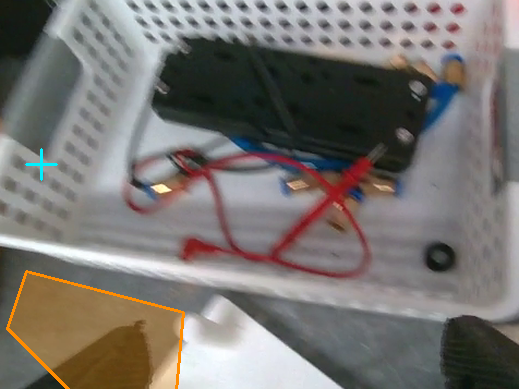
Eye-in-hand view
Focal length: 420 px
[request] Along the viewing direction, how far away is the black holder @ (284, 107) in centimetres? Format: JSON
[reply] {"estimate_cm": 28.3}
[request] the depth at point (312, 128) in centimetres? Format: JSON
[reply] {"estimate_cm": 28.1}
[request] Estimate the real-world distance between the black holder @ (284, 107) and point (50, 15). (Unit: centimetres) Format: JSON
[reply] {"estimate_cm": 20.9}
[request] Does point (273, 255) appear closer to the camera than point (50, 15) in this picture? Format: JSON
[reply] {"estimate": true}
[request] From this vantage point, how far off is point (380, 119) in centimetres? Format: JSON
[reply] {"estimate_cm": 27.4}
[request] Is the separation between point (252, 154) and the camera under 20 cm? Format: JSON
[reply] {"estimate": false}
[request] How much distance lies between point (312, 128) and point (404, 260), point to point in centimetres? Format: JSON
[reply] {"estimate_cm": 10.4}
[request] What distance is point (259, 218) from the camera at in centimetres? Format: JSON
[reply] {"estimate_cm": 29.2}
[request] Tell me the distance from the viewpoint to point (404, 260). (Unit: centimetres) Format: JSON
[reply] {"estimate_cm": 26.3}
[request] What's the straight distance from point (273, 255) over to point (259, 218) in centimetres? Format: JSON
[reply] {"estimate_cm": 3.0}
